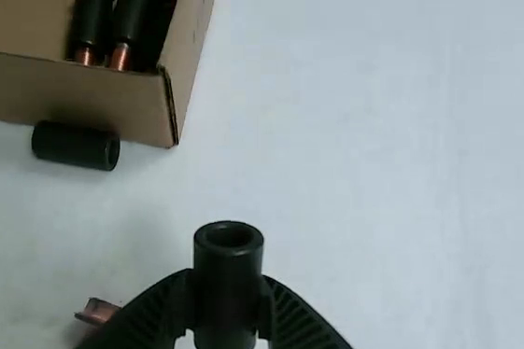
### How much distance separates the camera from the spare sleeve at <76, 146>?
1. 13.1 inches
2. 7.2 inches
3. 4.0 inches
2.

### how long is the spare sleeve at <76, 146> actually, not in the image
1. 1.5 inches
2. 2.7 inches
1.

### the spare sleeve at <76, 146>, width
0.7 inches

### ok so the rigid sleeve at <227, 252> and the box, which one is further away from the camera in this shot
1. the rigid sleeve
2. the box
2.

